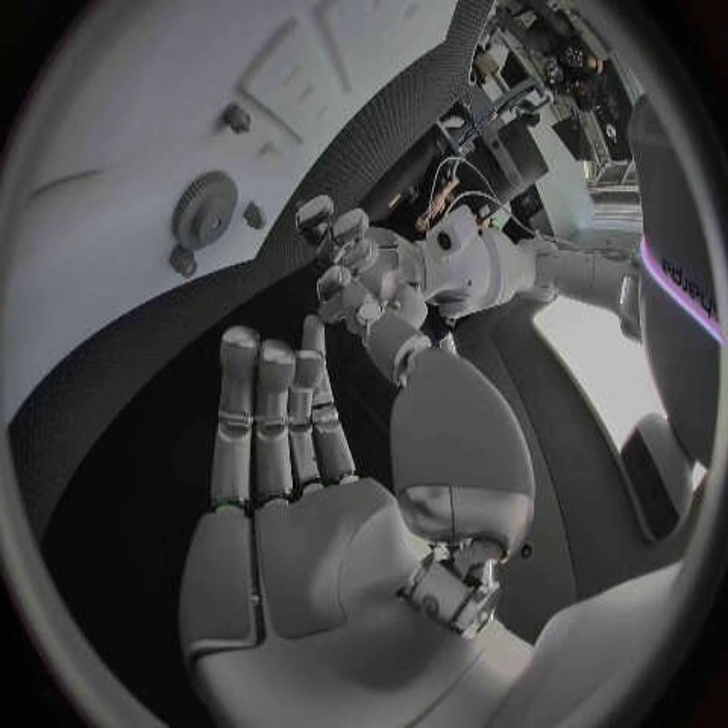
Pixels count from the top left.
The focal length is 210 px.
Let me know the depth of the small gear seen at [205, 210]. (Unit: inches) ~4.5 in
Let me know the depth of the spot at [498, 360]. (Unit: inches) ~90.3 in
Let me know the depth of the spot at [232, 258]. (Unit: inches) ~9.0 in
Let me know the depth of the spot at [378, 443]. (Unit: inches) ~47.3 in
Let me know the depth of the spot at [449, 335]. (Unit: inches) ~133.4 in
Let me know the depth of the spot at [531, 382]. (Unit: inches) ~69.8 in
